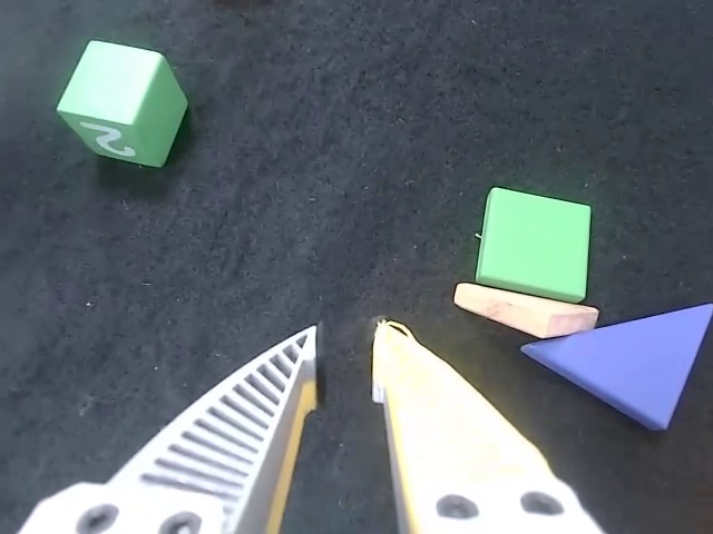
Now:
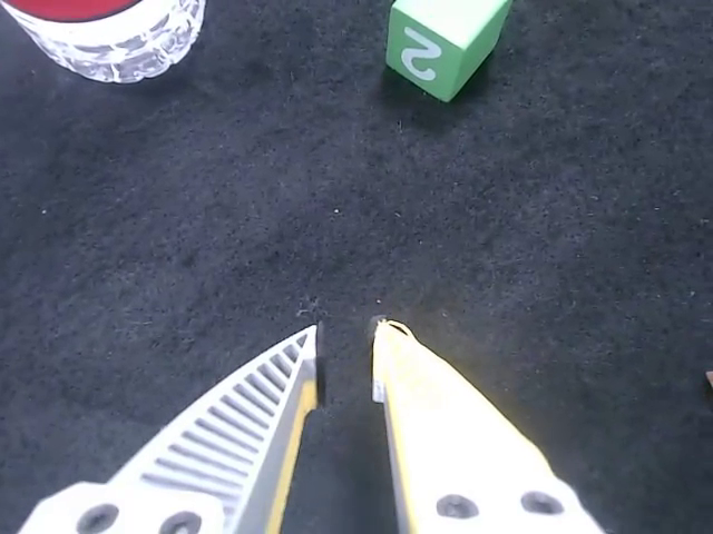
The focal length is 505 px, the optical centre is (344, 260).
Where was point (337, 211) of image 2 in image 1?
[89, 304]
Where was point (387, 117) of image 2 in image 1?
[110, 201]
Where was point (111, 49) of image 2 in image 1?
out of view
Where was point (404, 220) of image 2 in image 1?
[155, 286]
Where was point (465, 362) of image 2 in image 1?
hidden
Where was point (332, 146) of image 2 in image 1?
[67, 246]
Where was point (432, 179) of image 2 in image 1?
[169, 239]
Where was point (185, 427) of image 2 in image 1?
on the gripper
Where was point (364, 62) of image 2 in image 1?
[76, 160]
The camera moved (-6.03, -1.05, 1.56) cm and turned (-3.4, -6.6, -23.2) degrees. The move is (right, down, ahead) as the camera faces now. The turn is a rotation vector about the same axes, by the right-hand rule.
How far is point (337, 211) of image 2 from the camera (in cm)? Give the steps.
Same point in image 1: (89, 304)
Lens distortion: small
Without the rotation = (89, 304) rotated by (3.4, 6.6, 23.2) degrees = (165, 186)
Shift in x = 165 − 337 = -172 px
Pixels from centre = 165 − 344 = -179 px
Depth = (focal length × move right − pixels from centre × move ahead) / shift = (505 × (-6.03) − (-179) × 1.56) / (-172) = (-3045.15 − (-279.24)) / (-172) = -2765.91 / (-172) = 16.1 cm
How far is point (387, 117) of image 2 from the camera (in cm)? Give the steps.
Same point in image 1: (110, 201)
Lens distortion: small
Without the rotation = (110, 201) rotated by (3.4, 6.6, 23.2) degrees = (219, 100)
Shift in x = 219 − 387 = -168 px
Pixels from centre = 219 − 344 = -125 px
Depth = (focal length × move right − pixels from centre × move ahead) / shift = (505 × (-6.03) − (-125) × 1.56) / (-168) = (-3045.15 − (-195)) / (-168) = -2850.15 / (-168) = 17.0 cm
